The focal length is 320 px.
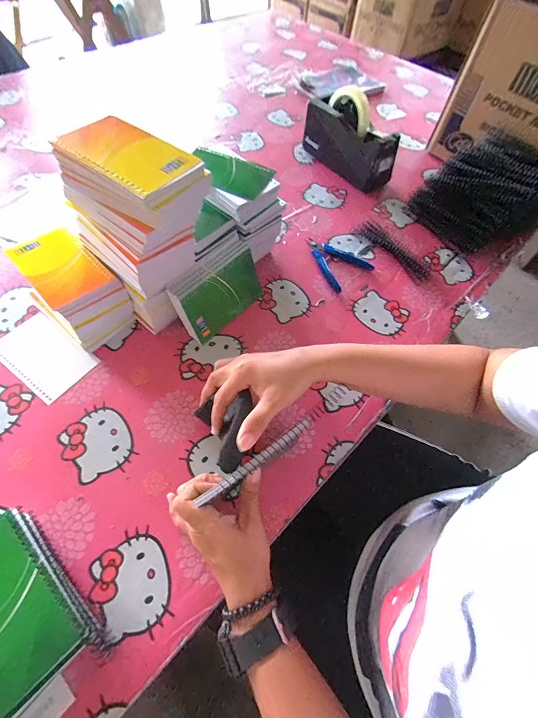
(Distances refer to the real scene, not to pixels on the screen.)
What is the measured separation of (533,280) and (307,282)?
1.769 meters

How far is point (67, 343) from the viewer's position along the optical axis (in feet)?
1.423

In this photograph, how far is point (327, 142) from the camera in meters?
0.650

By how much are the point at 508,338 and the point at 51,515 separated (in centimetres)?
194.8

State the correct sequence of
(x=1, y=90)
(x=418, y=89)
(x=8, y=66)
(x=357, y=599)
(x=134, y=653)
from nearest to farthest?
(x=134, y=653)
(x=357, y=599)
(x=1, y=90)
(x=418, y=89)
(x=8, y=66)

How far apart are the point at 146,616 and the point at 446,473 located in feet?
1.367

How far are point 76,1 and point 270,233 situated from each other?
2.214 m

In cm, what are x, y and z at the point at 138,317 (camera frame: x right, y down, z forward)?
(-18.6, -6.0, 45.6)

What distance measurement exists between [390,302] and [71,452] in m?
0.488

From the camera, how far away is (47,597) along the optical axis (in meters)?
0.268

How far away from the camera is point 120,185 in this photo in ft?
0.964

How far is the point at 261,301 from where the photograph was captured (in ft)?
1.618

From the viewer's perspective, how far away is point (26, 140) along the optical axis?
0.669 m

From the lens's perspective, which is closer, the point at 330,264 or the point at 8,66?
the point at 330,264

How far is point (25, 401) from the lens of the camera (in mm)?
395

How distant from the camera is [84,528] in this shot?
1.098 ft

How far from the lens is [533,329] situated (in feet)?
5.250

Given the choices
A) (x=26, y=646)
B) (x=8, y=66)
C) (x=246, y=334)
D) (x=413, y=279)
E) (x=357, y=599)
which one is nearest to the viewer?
(x=26, y=646)

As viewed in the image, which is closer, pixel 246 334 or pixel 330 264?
pixel 246 334

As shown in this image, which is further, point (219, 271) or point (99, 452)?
point (219, 271)

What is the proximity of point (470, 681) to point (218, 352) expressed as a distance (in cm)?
37.4

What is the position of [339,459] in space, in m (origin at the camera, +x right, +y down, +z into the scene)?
(0.085, 0.121, 0.386)

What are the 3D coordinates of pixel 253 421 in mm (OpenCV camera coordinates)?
(-14, 58, 295)
